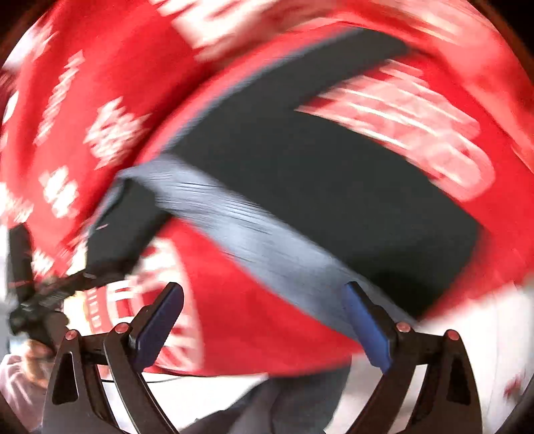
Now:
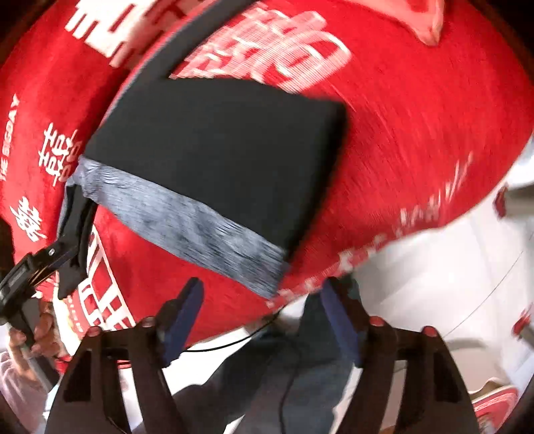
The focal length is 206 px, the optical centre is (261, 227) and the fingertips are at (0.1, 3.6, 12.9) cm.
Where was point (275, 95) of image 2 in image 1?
[433, 192]
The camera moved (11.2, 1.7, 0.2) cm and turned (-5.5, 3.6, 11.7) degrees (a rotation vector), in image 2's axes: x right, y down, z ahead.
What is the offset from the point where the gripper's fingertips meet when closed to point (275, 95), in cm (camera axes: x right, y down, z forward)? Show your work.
In image 1: (433, 192)
Lens distortion: too large to triangulate
Depth by eye ≈ 14.1 cm
Right of the camera ≈ 1.1 cm
Down from the camera ≈ -10.6 cm
From the fingertips = (right, down, depth) - fingertips = (1.1, -10.6, 14.1) - (0.1, 3.6, 12.9) = (1.0, -14.2, 1.2) cm
Would the fingertips close on that exact spot? no
